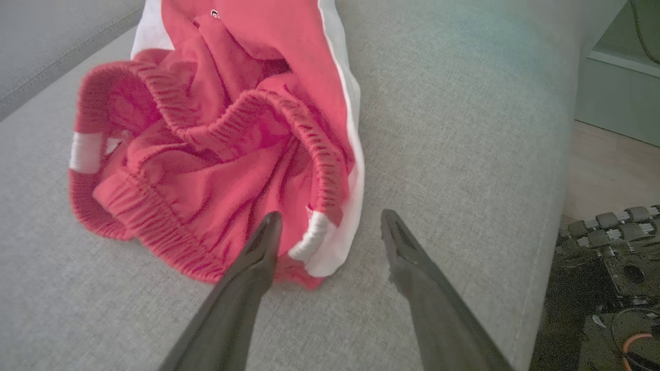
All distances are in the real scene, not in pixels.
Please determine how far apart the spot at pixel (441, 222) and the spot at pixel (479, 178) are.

1.7 inches

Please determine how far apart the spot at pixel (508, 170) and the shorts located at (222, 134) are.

6.8 inches

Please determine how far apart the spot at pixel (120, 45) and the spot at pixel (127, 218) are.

10.5 inches

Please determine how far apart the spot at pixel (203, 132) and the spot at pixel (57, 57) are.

18.4 inches

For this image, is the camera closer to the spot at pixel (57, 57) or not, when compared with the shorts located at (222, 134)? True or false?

false

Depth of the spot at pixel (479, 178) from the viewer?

6.1 inches

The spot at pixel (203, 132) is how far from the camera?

4.6 inches

